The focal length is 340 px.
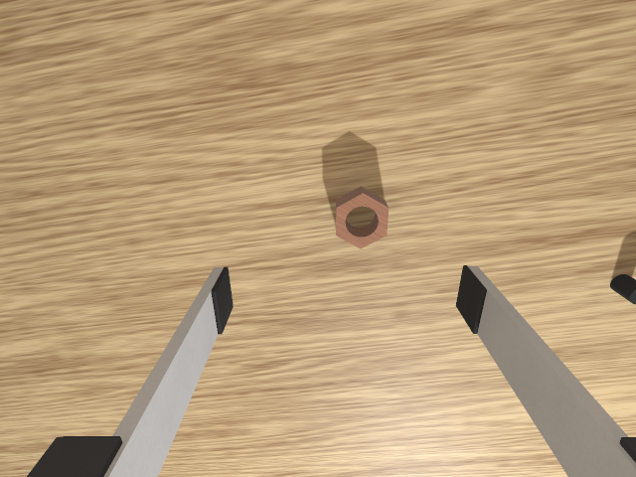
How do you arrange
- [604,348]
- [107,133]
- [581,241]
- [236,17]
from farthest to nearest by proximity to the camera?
[604,348] > [581,241] > [107,133] > [236,17]

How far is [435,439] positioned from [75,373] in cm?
39.0

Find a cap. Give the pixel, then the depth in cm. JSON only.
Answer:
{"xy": [625, 287], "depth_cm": 27.4}

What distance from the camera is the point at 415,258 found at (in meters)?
0.285

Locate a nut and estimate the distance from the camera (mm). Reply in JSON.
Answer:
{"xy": [368, 231], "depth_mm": 264}

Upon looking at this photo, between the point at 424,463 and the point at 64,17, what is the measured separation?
1.718 feet

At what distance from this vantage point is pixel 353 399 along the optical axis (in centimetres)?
35.1

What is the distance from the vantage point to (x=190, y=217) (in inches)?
10.90

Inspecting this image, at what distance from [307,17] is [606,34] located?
193mm

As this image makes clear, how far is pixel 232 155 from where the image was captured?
25.6 centimetres

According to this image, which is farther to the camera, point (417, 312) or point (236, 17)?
point (417, 312)

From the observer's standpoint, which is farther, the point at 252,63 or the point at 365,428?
the point at 365,428

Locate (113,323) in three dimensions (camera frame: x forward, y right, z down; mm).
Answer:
(322, -195, 81)

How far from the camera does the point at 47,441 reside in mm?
394

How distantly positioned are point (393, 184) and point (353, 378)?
0.655 ft

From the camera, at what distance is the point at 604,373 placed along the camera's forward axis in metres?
0.327

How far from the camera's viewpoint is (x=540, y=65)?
22.6cm

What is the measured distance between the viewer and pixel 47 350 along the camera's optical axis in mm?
338

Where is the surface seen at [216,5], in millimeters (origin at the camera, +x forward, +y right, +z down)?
(218, -66, -150)
